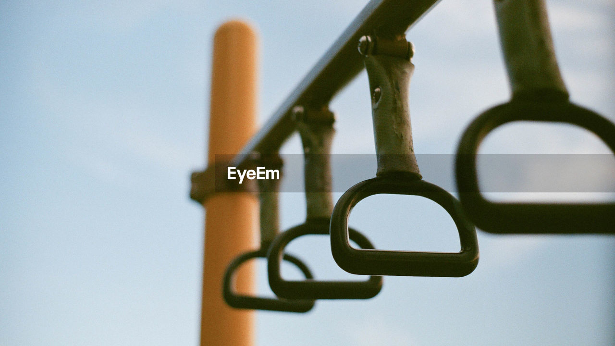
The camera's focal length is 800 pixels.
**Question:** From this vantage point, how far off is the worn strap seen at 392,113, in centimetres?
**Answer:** 94.4 cm

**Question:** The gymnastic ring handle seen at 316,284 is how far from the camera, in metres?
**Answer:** 1.065 m

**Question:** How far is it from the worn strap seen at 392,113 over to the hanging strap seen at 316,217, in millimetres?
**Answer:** 264 mm

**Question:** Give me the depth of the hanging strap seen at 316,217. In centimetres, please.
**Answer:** 115.5 cm

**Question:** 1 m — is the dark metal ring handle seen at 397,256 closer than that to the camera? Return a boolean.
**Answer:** true

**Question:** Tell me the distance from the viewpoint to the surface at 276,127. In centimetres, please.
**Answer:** 141.0 cm

